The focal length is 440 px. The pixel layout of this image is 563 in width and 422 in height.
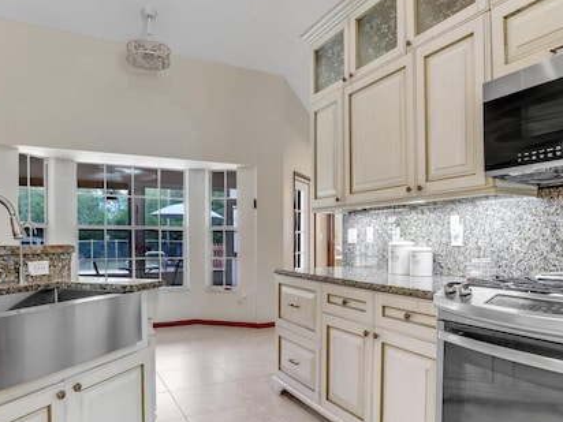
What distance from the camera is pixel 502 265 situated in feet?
7.18

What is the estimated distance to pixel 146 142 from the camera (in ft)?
16.2

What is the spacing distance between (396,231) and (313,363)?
102 cm

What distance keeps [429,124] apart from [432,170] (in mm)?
239

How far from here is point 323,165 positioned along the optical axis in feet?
10.6

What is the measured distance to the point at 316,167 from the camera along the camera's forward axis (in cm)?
331

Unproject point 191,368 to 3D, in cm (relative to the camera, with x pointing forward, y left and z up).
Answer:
(382, 77, -136)

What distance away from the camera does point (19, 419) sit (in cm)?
152

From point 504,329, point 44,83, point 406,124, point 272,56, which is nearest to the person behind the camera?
point 504,329

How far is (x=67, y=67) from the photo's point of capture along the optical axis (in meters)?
4.56

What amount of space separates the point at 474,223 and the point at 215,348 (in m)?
3.02

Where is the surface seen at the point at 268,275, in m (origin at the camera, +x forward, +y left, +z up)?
(5.41, 0.15, -0.79)

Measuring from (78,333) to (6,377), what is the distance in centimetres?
30

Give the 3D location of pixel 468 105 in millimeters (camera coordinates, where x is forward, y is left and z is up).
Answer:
(2050, -889, 499)

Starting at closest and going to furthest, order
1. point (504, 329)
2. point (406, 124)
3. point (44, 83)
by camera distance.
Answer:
point (504, 329)
point (406, 124)
point (44, 83)

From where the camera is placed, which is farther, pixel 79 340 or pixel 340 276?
pixel 340 276

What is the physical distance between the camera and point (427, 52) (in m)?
2.29

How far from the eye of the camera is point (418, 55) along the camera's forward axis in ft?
7.68

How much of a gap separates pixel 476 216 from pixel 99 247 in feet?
14.3

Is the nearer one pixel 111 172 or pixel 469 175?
pixel 469 175

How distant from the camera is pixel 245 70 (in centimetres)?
547

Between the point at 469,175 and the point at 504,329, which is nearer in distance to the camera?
the point at 504,329

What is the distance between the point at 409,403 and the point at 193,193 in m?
4.24
